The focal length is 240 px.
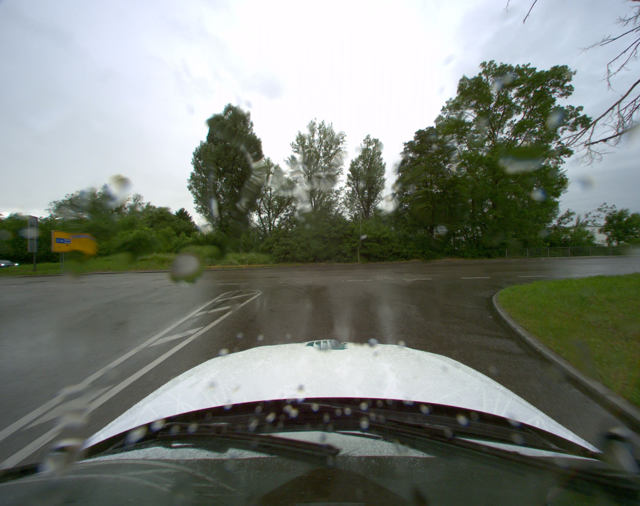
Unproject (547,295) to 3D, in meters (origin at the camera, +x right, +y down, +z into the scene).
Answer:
(6.20, 1.20, 6.66)

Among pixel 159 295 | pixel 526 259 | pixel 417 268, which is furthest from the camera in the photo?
pixel 526 259

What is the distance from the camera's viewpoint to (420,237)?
30.7m

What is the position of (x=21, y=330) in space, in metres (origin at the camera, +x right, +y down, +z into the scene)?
(-6.30, 1.62, 4.97)

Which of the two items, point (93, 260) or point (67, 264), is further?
point (93, 260)

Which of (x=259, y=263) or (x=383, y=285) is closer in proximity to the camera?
(x=383, y=285)

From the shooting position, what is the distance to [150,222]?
5246 cm

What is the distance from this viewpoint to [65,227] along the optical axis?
1155 inches

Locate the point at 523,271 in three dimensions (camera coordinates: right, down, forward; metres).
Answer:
(11.45, 1.12, 13.77)

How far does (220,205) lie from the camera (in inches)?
1353

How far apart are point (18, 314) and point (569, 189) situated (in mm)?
54304

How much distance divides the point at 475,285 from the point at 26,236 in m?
43.8

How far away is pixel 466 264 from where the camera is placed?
1945 cm

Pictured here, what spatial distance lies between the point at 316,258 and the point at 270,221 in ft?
67.1

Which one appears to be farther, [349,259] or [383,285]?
[349,259]

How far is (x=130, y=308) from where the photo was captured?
6769 mm

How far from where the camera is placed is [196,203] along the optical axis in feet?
117

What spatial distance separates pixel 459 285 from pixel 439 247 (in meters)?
18.3

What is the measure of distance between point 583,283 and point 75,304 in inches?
682

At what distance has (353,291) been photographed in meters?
8.83

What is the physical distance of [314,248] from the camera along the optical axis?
23730 millimetres

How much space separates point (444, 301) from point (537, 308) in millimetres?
2065

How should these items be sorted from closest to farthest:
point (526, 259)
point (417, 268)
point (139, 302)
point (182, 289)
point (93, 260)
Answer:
point (139, 302), point (182, 289), point (417, 268), point (526, 259), point (93, 260)
